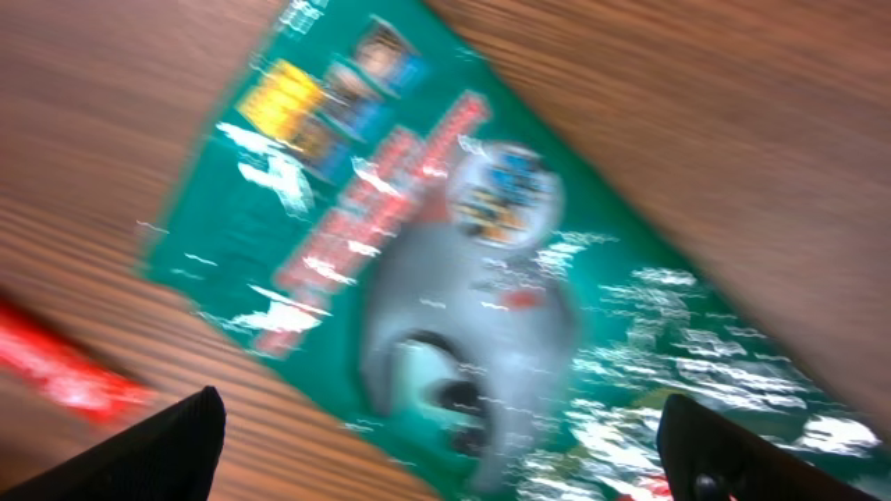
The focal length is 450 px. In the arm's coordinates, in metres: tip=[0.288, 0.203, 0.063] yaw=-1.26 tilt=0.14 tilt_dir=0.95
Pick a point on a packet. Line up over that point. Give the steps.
Packet: pixel (394, 238)
Where the gripper would land: (459, 280)
Error right in the image ≈ -0.024 m
Error up in the image ≈ 0.015 m
Image right, in the arm's axes = (cos(yaw), sin(yaw)) = (cos(-1.26), sin(-1.26)) = (0.306, -0.952)
Image up, in the arm's axes = (-sin(yaw), cos(yaw)) = (0.952, 0.306)
Move = error right × image right + error up × image up = -0.024 × (0.306, -0.952) + 0.015 × (0.952, 0.306) = (0.007, 0.027) m
Target = tip + move = (0.288, 0.203) + (0.007, 0.027) = (0.295, 0.230) m
Distance to move = √(0.007² + 0.027²) = 0.028 m
Lined up already (within 0.02 m)? 0.028 ≥ 0.02, so no
